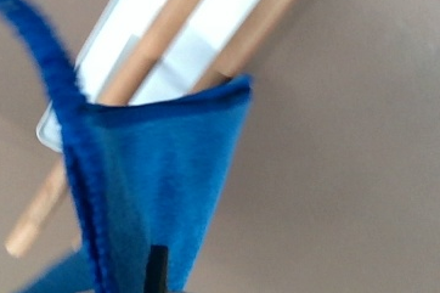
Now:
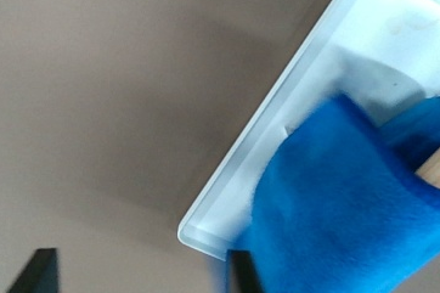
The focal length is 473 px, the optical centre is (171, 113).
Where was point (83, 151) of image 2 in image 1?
out of view
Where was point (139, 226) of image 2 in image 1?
[4, 123]
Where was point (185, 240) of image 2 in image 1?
[44, 139]
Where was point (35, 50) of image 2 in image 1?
out of view
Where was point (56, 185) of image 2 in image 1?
out of view
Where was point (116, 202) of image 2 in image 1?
out of view
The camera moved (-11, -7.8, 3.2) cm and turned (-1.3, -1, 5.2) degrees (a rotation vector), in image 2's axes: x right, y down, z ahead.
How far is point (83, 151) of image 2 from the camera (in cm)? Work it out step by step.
In image 1: out of view, so can't triangulate
Depth ≈ 34.7 cm
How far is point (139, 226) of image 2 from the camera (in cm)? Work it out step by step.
In image 1: (4, 123)
Lens distortion: small
With the camera's turn undone = (4, 123) rotated by (1.3, 1, -5.2) degrees = (14, 127)
Disparity in x = 14 - 139 = -125 px
Pixels from centre = 14 - 171 = -157 px
Depth = (focal length · move right - pixels from centre · move ahead) / disparity = (473 · (-11) - (-157) · 3.2) / (-125) = (-5203 - (-502.4)) / (-125) = -4700.6 / (-125) = 37.6 cm
